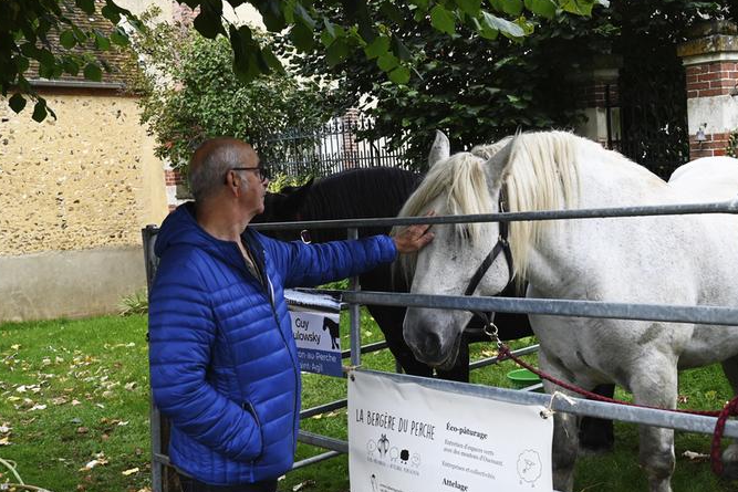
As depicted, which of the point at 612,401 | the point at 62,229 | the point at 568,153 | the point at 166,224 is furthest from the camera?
the point at 62,229

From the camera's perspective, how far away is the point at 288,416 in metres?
2.92

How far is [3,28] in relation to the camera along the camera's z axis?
14.7 ft

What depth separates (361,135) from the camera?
442 inches

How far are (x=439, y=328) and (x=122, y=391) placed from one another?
603 cm

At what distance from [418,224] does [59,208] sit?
1269 cm

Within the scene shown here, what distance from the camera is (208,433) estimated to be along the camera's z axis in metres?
2.70

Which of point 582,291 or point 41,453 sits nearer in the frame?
point 582,291

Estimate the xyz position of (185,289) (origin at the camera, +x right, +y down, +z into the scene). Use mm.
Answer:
(-578, 136, 2739)

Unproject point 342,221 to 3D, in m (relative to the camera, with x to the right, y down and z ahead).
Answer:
(-0.10, -0.10, 3.43)

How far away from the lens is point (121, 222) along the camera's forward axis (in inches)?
609

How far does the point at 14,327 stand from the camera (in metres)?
13.6

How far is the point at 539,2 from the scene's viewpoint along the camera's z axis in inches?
143

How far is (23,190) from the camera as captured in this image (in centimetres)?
1430

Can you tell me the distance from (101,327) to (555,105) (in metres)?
7.36

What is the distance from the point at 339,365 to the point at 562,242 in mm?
1042

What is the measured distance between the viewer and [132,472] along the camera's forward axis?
241 inches

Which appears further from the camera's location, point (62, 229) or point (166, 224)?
point (62, 229)

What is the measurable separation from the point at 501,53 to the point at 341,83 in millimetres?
2802

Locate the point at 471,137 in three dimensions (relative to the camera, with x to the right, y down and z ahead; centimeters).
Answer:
(120, -126, 1009)

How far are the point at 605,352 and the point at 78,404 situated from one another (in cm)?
609

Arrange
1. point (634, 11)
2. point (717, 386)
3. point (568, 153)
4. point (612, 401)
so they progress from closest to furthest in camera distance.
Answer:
1. point (612, 401)
2. point (568, 153)
3. point (717, 386)
4. point (634, 11)

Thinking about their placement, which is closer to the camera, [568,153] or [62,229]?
[568,153]
